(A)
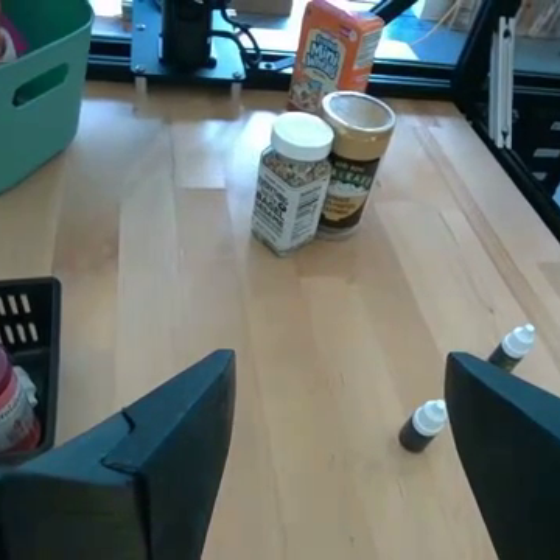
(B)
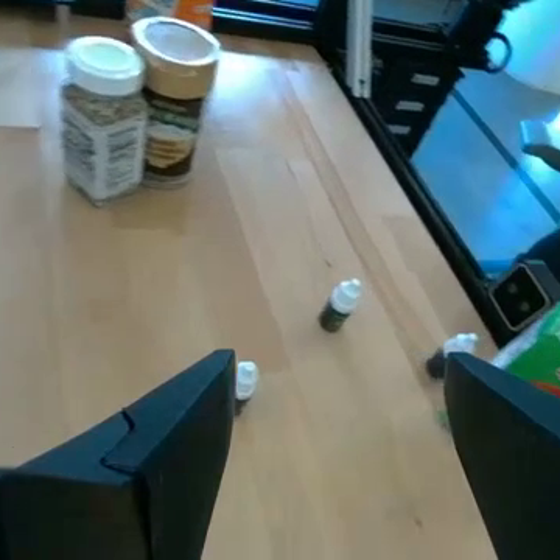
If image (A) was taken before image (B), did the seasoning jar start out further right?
Yes

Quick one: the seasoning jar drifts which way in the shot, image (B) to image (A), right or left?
Right

